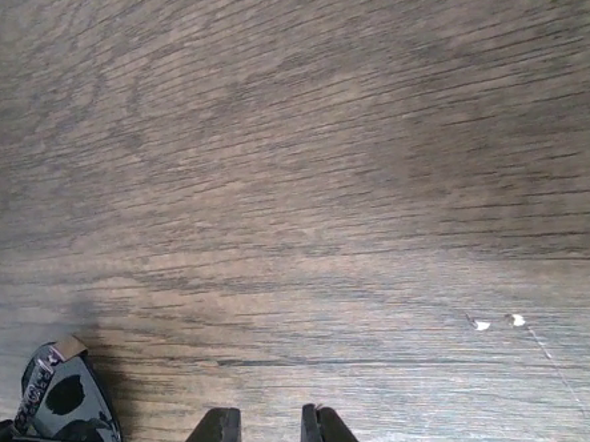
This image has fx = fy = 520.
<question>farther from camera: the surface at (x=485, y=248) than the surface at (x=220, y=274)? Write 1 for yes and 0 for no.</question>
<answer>0</answer>
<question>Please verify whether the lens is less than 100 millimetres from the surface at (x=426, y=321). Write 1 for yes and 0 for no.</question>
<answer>0</answer>
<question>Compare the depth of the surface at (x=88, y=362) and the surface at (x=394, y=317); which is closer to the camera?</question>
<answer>The surface at (x=394, y=317).</answer>
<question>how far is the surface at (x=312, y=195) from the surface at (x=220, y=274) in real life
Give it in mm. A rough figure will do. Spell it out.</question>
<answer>Forty-one millimetres.</answer>
